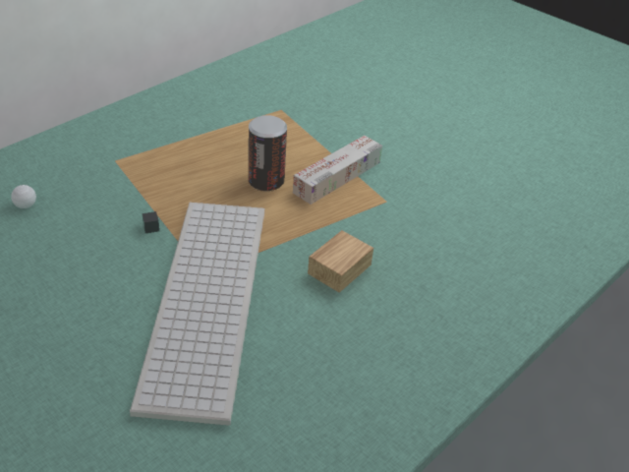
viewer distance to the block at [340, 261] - 117 cm.
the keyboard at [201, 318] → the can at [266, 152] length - 34 cm.
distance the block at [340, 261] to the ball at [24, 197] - 54 cm.
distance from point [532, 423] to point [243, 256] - 130 cm.
